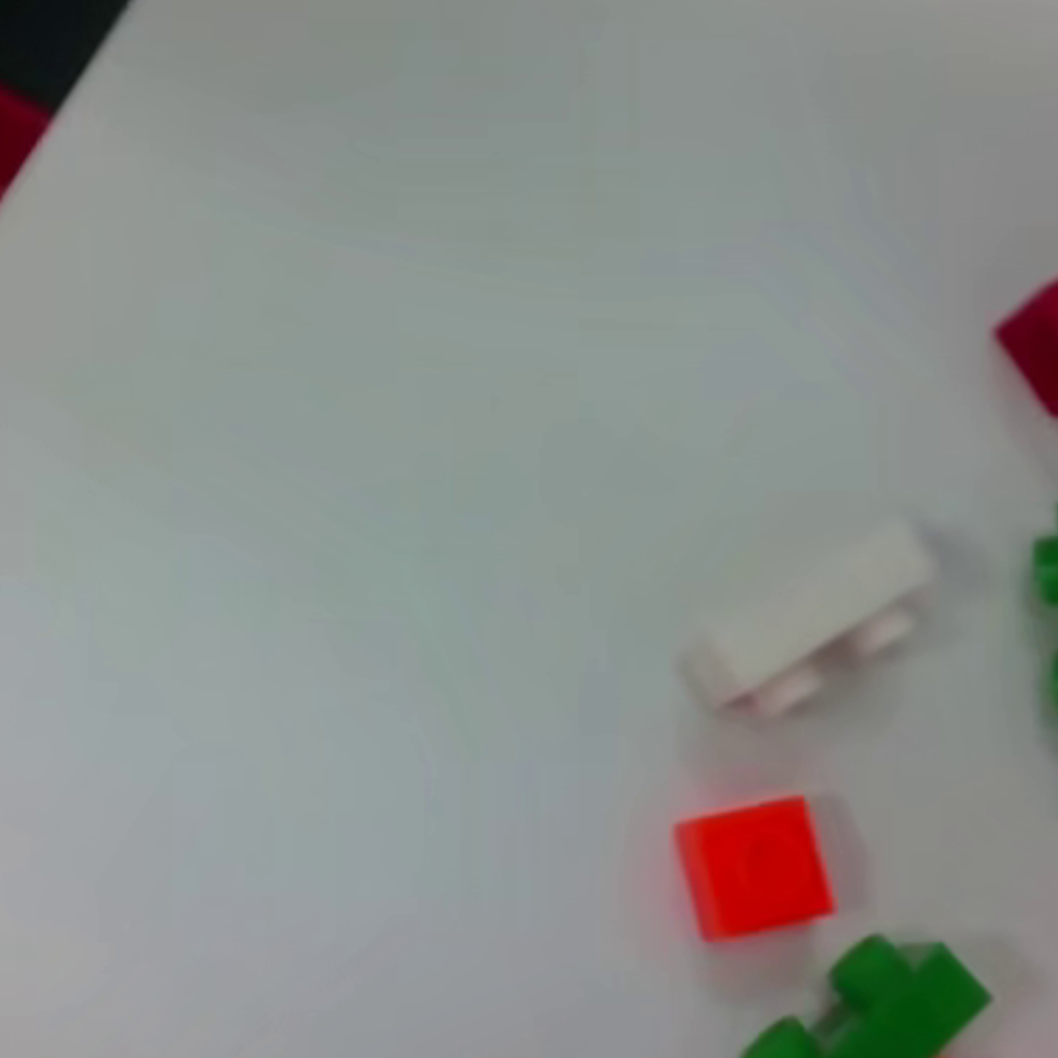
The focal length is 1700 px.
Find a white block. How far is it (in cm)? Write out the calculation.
Location: (765, 655)
Edge pixels: (703, 695), (934, 561)
Apparent span = √((934 - 703)² + (695 - 561)²) = 267 px
Actual span ≈ 3.5 cm
Depth = focal length · actual span / apparent span = 1700 · 3.5 / 267 = 22.3 cm
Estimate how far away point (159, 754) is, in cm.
22.6
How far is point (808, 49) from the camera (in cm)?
26.0
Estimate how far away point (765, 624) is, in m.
0.223
